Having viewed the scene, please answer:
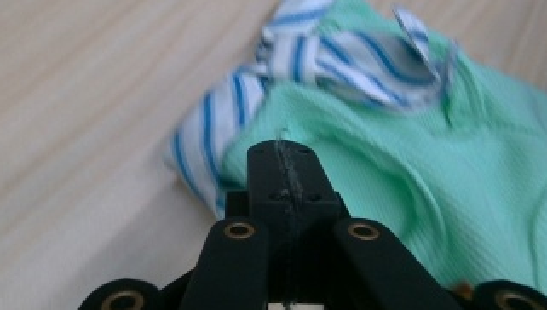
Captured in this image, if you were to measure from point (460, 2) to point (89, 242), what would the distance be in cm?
23.9

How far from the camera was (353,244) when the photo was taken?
0.07 metres

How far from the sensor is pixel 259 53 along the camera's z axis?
0.19 meters

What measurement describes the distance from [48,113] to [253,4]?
4.73 inches

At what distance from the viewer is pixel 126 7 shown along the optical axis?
0.19 meters

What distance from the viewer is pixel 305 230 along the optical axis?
0.258 ft

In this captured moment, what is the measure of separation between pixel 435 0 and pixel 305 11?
0.08 m

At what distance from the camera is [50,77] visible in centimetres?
17.0

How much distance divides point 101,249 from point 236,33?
125 mm

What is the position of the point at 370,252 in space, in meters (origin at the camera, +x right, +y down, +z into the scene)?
(0.017, 0.017, 0.066)

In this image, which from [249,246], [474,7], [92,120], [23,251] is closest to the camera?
[249,246]

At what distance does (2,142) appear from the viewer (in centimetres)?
15.5

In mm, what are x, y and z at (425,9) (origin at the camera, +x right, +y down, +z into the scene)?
(88, -85, 220)

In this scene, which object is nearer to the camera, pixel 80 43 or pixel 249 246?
pixel 249 246

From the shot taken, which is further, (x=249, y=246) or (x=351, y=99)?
(x=351, y=99)

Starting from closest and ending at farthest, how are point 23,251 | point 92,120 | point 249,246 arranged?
1. point 249,246
2. point 23,251
3. point 92,120

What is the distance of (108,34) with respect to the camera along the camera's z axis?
183 mm

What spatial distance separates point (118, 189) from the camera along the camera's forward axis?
15.5 centimetres

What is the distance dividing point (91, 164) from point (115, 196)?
0.75 inches

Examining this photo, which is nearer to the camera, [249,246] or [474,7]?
[249,246]

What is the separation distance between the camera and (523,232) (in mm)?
151

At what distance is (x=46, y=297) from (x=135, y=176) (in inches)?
2.24

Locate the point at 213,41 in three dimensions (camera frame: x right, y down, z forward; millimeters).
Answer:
(-32, -59, 191)
